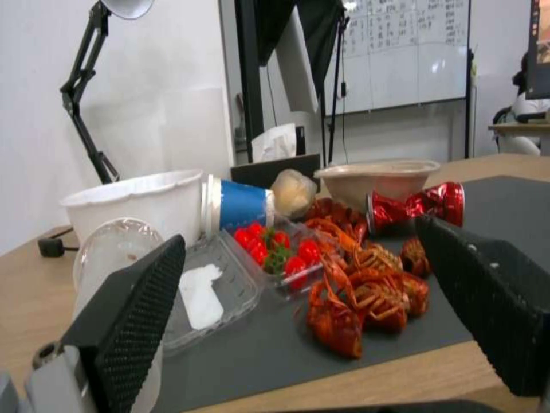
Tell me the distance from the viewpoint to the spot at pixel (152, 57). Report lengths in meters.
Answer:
Approximately 0.716 m.
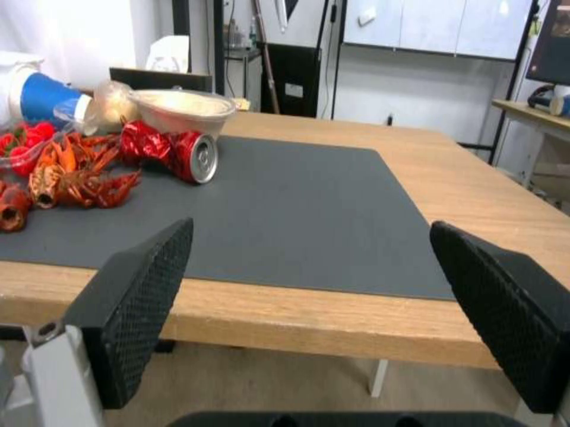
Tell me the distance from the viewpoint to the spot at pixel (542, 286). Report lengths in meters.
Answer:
Approximately 0.078 m.
